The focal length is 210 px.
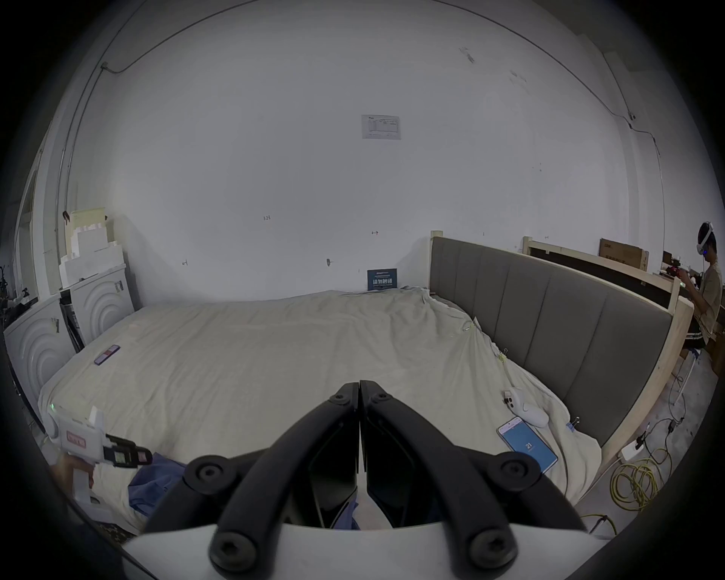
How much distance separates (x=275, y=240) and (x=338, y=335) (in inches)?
28.67

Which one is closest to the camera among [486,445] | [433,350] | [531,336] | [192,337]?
[486,445]

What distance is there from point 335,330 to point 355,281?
538mm

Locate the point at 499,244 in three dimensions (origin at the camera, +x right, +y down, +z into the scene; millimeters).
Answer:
(964, -330, 1304)

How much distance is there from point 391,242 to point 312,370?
890 mm

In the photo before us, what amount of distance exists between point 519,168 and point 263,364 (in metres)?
1.933

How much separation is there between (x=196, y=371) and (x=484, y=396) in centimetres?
82.6

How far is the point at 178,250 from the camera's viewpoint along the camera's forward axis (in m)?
1.069

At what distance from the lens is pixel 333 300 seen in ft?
3.577

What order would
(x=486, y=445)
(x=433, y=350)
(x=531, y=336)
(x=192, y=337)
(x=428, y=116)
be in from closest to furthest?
(x=486, y=445) → (x=531, y=336) → (x=433, y=350) → (x=192, y=337) → (x=428, y=116)

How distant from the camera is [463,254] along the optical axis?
32.08 inches

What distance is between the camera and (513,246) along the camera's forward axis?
1322 mm

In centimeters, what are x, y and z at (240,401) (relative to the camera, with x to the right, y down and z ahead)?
(-31.1, 28.0, 44.0)

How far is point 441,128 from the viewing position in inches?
40.72

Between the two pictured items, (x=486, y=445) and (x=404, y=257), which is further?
(x=404, y=257)

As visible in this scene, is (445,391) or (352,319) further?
(352,319)

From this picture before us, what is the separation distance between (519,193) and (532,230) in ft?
1.034

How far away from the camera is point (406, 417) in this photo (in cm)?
7.0

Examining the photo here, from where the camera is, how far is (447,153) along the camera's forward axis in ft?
3.578

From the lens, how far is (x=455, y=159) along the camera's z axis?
3.625 feet

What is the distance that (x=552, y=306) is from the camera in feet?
1.237

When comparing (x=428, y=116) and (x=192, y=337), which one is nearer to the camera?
(x=192, y=337)

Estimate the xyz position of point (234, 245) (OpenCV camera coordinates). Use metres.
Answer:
(-0.768, -0.272, 1.122)
